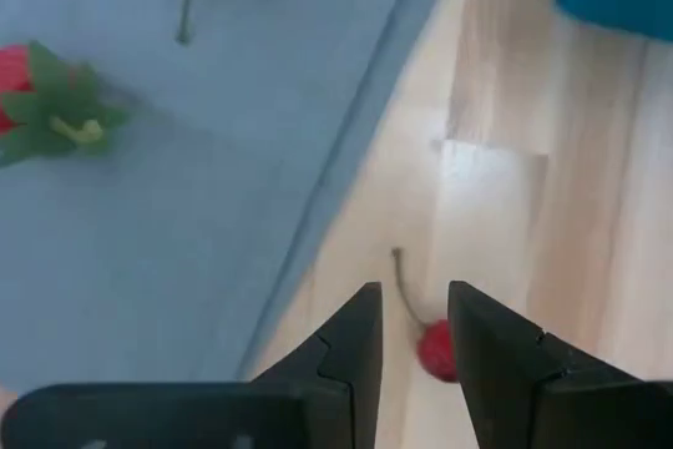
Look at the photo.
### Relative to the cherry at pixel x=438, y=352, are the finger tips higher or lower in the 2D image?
higher

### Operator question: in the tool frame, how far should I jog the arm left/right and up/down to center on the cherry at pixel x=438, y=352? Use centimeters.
right by 1.3 cm; down by 4.6 cm

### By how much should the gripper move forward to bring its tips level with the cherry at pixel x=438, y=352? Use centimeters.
about 3.5 cm

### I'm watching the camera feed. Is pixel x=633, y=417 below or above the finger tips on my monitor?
below

